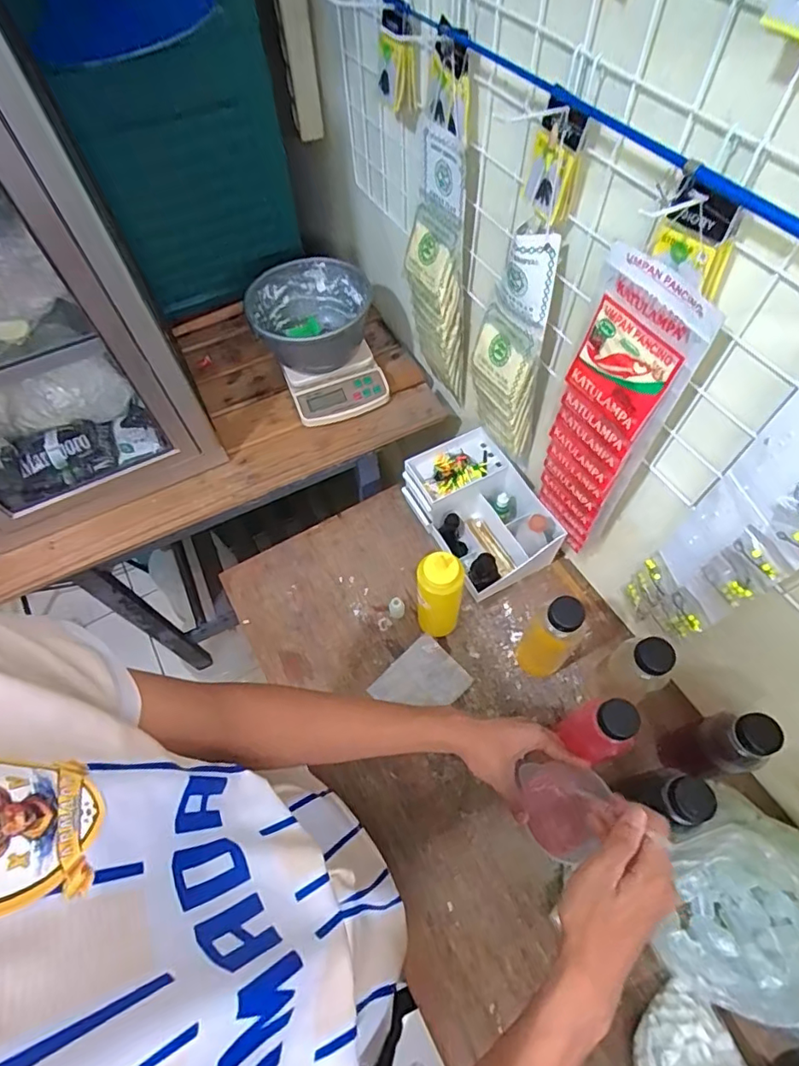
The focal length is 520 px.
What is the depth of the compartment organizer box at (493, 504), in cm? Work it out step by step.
Opposite edges: (436, 446), (527, 577)
Physical size ≈ 24.9 cm
Size in the image = √((527 − 436)² + (577 − 446)²) = 160 px
Distance from the camera = focal length × physical size / size in the image = 520 × 24.9 / 160 = 80.9 cm
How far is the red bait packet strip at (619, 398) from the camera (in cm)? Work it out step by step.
Opposite edges: (697, 285), (568, 545)
Physical size ≈ 31.5 cm
Size in the image = √((697 − 568)² + (545 − 285)²) = 290 px
Distance from the camera = focal length × physical size / size in the image = 520 × 31.5 / 290 = 56.5 cm
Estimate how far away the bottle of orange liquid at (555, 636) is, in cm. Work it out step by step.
Opposite edges: (579, 599), (525, 673)
Physical size ≈ 11.8 cm
Size in the image = √((579 − 525)² + (673 − 599)²) = 92 px
Distance from the camera = focal length × physical size / size in the image = 520 × 11.8 / 92 = 66.7 cm
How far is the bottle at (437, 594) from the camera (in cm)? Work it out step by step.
Opposite edges: (440, 550), (440, 638)
Physical size ≈ 11.8 cm
Size in the image = 638 − 550 = 88 px
Distance from the camera = focal length × physical size / size in the image = 520 × 11.8 / 88 = 69.7 cm
